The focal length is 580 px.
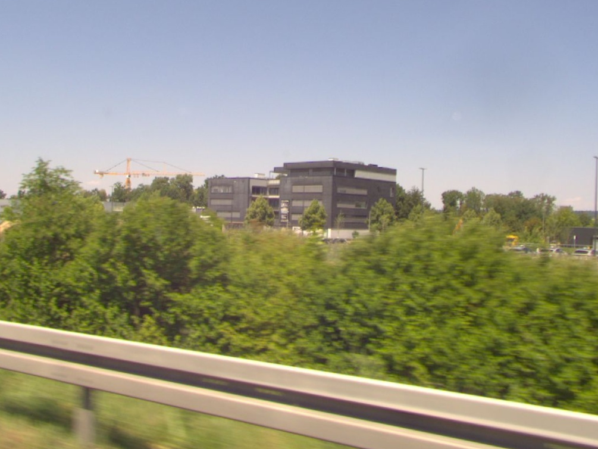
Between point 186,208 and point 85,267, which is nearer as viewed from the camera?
point 186,208

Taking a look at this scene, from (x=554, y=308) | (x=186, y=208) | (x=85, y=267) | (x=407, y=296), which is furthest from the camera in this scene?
(x=85, y=267)

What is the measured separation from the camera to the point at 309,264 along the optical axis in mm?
15507

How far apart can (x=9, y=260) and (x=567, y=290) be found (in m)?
16.3

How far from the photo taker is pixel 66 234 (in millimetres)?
18271

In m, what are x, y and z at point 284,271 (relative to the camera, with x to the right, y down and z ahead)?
(-0.42, 1.18, 15.32)

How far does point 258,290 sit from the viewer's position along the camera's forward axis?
15444 millimetres

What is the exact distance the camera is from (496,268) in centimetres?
1332

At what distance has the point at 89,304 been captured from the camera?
17292 mm

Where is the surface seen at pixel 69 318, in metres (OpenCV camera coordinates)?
(-7.07, 2.81, 17.48)

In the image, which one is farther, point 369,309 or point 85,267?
point 85,267

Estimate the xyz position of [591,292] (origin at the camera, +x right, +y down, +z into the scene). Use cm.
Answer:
(581, 130, 1246)

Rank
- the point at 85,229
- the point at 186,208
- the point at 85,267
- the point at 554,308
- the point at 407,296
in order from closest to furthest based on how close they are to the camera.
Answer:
the point at 554,308 → the point at 407,296 → the point at 186,208 → the point at 85,267 → the point at 85,229

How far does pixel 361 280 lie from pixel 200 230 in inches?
207

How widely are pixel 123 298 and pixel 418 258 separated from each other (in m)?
8.59

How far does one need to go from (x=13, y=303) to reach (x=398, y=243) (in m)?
13.1

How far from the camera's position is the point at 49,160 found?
771 inches

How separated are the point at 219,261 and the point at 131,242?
255 cm

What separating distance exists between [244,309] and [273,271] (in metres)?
1.22

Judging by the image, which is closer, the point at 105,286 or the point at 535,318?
the point at 535,318

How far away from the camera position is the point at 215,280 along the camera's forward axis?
16779mm

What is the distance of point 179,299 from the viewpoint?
16.0 metres

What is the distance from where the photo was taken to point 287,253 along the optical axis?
15.7 meters
